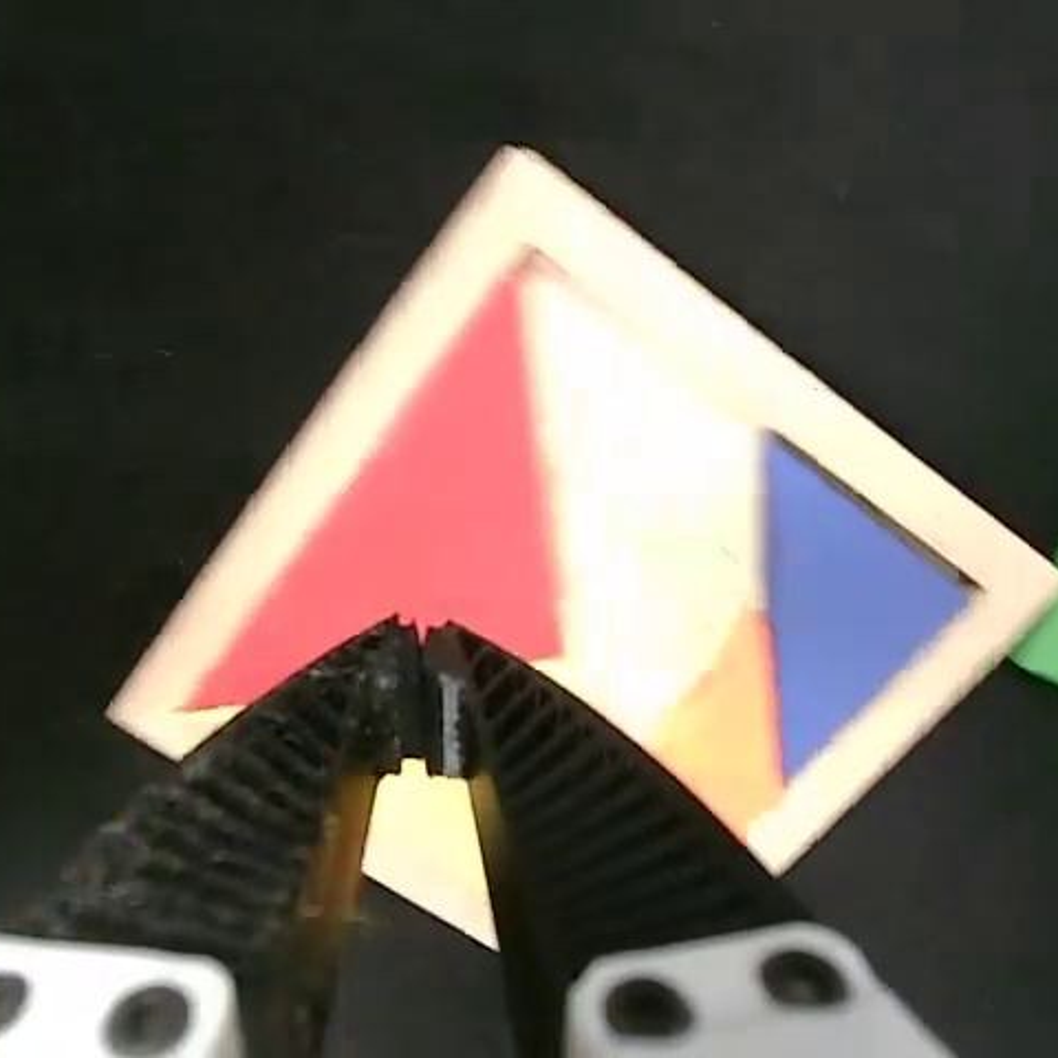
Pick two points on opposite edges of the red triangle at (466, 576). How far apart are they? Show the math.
Real size: about 4.8 cm
Edges: (348, 489), (559, 645)
Size in the image = sqrt((559 - 348)^2 + (645 - 489)^2) = 262 px
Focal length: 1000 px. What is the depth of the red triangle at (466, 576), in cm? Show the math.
Distance from the camera = focal length * real size / size in the image = 1000 * 4.8 / 262 = 18.3 cm
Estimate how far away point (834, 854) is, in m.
0.201
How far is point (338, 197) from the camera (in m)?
0.165
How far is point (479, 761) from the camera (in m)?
0.110
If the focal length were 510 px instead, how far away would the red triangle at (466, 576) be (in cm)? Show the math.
Distance from the camera = focal length * real size / size in the image = 510 * 4.8 / 262 = 9.3 cm
